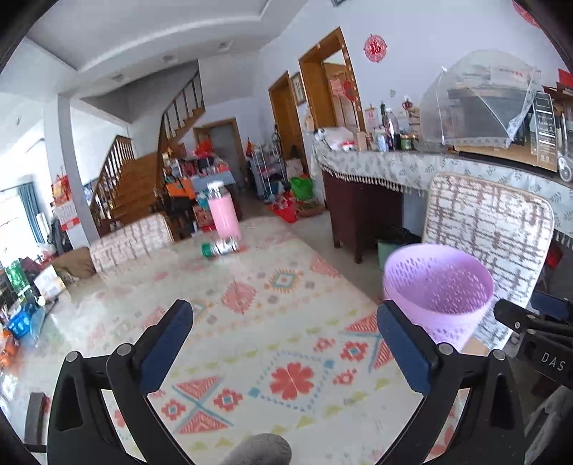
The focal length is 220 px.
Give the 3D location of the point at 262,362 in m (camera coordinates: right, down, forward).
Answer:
(-0.031, 0.164, 0.256)

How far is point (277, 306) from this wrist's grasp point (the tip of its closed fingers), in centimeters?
24.1

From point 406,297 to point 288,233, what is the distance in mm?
363

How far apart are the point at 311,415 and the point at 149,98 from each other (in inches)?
239.88

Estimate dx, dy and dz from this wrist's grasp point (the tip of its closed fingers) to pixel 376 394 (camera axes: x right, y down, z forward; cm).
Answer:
(9.9, 13.5, 4.9)

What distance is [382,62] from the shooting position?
47.74 inches

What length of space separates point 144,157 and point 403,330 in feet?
16.419

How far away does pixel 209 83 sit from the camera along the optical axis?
3591 mm

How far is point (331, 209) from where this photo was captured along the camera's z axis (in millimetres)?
1857

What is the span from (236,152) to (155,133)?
207.2 centimetres

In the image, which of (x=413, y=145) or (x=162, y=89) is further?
(x=162, y=89)

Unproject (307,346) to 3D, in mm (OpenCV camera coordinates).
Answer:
(29, 146, 268)

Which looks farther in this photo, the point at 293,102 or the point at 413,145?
the point at 293,102

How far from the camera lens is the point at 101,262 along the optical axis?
27.04 inches

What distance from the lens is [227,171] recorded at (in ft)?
9.566

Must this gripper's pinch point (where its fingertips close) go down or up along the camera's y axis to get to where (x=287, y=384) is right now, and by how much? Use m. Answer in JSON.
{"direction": "down", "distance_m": 0.139}

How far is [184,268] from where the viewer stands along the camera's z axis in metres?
0.557

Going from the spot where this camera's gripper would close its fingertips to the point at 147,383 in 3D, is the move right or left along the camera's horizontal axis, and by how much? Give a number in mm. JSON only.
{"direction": "left", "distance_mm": 49}

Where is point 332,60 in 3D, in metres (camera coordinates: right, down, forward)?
(0.621, -2.320, 2.145)

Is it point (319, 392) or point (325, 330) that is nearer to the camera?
point (319, 392)

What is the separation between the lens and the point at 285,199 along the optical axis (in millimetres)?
2916

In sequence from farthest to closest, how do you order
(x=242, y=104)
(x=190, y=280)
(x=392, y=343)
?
(x=242, y=104)
(x=190, y=280)
(x=392, y=343)

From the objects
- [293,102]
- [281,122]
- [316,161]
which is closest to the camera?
[316,161]

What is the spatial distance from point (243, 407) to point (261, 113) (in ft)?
17.258

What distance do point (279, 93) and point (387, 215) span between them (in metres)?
3.199

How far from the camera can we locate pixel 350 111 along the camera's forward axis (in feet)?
8.391

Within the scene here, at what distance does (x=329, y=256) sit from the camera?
1.923 m
